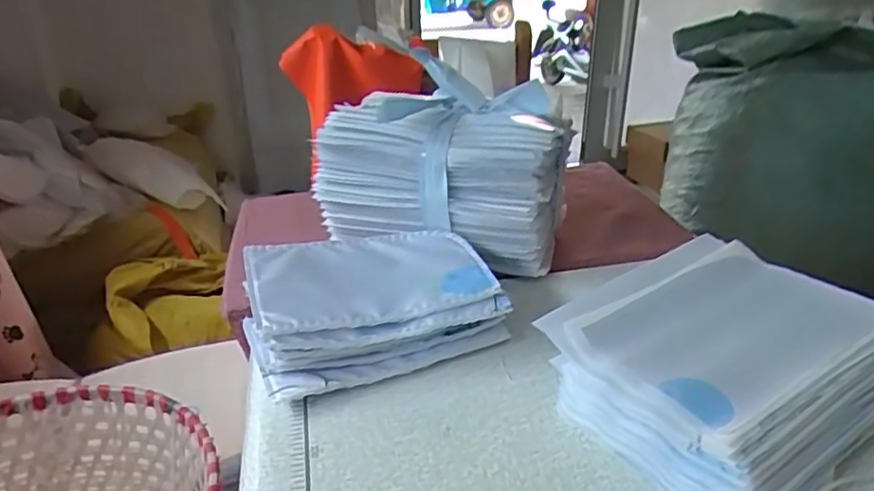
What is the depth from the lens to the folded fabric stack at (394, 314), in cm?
57.3
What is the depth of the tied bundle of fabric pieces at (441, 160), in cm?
64.7
